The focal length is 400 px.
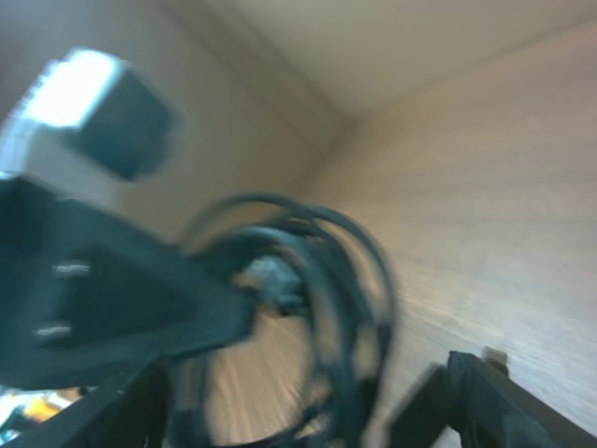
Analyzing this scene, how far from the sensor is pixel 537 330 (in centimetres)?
26.1

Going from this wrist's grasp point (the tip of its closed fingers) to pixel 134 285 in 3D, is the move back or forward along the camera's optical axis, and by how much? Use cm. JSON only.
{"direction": "forward", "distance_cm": 3.9}

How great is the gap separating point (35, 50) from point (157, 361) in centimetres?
94.9

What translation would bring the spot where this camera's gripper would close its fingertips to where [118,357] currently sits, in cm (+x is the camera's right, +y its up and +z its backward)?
(-5.9, -0.7, -3.3)

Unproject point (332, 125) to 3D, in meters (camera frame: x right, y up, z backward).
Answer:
(0.084, 0.241, -0.981)

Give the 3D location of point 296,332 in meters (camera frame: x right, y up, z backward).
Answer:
(-0.002, -0.139, -0.518)

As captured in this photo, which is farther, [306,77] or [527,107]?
[306,77]

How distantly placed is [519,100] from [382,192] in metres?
0.207

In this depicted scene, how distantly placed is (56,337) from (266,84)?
0.888 meters

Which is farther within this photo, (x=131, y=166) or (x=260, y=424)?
(x=260, y=424)

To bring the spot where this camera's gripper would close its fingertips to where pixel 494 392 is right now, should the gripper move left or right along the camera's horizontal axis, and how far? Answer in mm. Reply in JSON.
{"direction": "right", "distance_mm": 32}

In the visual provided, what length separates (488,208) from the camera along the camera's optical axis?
1.237ft

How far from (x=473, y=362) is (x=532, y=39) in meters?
0.570

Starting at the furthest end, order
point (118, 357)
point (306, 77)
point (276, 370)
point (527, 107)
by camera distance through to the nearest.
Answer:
point (306, 77) → point (276, 370) → point (527, 107) → point (118, 357)

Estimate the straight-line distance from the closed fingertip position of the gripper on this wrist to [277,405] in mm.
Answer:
393

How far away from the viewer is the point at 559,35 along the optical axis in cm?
46.8

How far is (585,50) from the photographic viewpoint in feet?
1.343

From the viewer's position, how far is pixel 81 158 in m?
0.168

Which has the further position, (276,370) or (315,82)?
(315,82)

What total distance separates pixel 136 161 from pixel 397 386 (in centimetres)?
26.6

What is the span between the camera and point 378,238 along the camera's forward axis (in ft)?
1.651

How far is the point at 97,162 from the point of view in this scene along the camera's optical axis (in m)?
0.172

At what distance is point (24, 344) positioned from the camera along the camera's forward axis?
0.421 ft

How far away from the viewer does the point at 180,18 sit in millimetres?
884

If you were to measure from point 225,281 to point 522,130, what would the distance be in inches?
15.55

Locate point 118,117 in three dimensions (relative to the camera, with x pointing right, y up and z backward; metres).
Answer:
(-0.075, 0.045, -0.172)

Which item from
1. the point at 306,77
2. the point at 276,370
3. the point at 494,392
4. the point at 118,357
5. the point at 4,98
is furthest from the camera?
the point at 306,77
